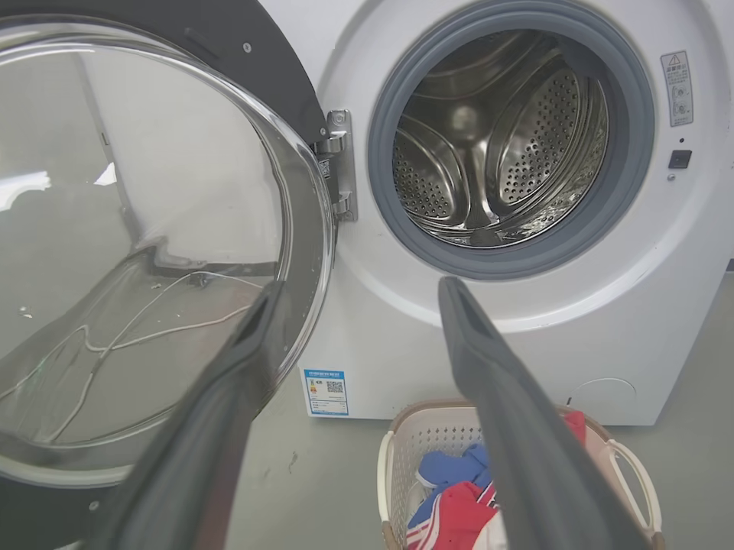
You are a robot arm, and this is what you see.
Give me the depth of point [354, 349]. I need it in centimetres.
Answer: 60.4 centimetres.
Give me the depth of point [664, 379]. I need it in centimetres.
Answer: 56.8 centimetres.
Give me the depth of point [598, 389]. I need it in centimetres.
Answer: 59.2 centimetres.
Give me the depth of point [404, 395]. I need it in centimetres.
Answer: 64.3 centimetres.
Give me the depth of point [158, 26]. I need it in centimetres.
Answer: 25.2 centimetres.
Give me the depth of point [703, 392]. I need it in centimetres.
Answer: 70.0 centimetres.
